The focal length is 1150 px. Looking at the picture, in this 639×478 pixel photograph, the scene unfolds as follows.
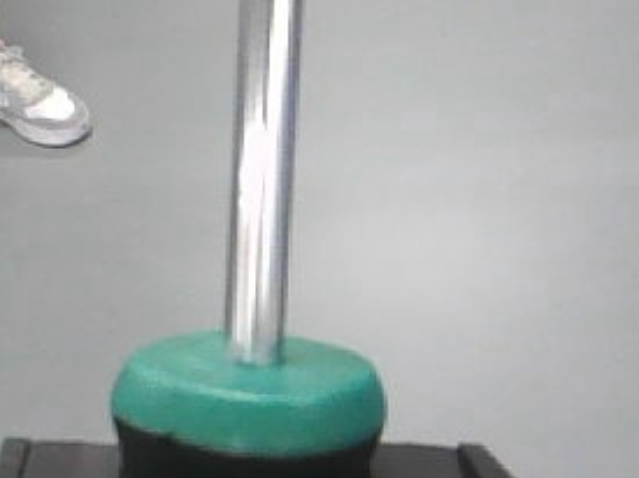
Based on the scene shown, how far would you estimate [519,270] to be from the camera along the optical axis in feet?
5.014

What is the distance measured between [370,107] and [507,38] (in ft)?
0.870

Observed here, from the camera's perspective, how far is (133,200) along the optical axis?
1692 mm

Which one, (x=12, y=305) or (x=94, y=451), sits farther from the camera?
(x=12, y=305)

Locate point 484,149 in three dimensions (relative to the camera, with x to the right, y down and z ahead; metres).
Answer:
(0.240, -0.132, 1.691)

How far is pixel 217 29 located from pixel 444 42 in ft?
1.278

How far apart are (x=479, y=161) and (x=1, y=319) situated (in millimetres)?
714

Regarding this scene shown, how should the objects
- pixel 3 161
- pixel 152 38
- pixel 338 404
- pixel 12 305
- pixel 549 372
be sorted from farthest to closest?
pixel 152 38 → pixel 3 161 → pixel 12 305 → pixel 549 372 → pixel 338 404

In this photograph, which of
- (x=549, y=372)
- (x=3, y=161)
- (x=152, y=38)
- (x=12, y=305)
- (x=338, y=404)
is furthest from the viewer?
(x=152, y=38)

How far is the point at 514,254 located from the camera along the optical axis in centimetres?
154.8

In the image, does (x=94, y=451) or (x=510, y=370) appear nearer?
(x=94, y=451)

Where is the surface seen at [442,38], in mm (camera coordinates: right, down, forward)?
(199, -328, 1878)

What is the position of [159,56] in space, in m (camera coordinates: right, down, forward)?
(-0.271, -0.310, 1.923)

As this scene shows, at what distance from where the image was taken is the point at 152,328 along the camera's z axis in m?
1.522

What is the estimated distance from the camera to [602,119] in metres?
1.710

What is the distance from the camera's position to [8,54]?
1818 mm

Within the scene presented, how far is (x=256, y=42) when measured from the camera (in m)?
0.114

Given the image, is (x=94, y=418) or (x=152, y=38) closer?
(x=94, y=418)

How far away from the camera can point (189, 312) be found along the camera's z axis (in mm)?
1534

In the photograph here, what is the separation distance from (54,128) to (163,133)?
17.1 cm

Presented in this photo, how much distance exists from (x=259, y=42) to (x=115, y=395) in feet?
0.123

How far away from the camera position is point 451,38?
1876 millimetres

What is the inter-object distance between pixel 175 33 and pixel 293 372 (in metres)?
1.903
